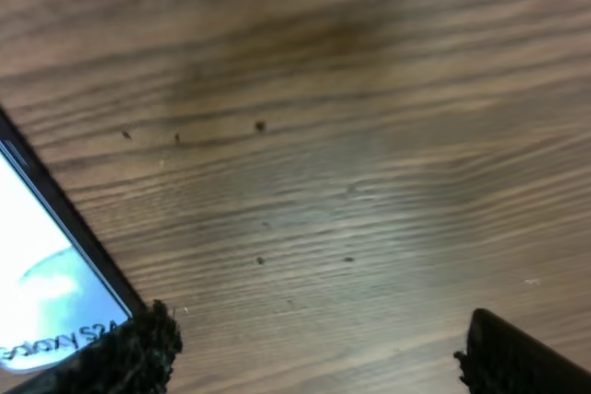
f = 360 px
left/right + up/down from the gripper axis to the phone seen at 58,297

4.3 in to the left, then 1.0 in down

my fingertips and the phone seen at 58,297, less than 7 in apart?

yes

